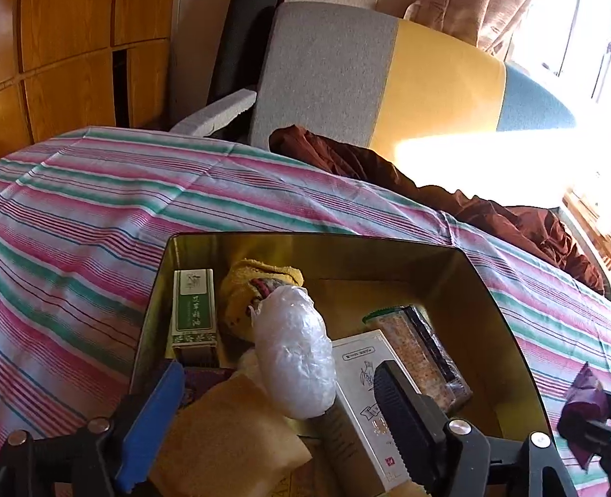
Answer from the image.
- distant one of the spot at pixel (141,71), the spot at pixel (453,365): The spot at pixel (141,71)
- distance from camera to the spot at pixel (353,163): 22.0 in
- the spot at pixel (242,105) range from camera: 32.1 in
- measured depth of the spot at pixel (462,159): 34.6 in
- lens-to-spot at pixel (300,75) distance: 33.6 in
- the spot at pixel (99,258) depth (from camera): 10.0 in
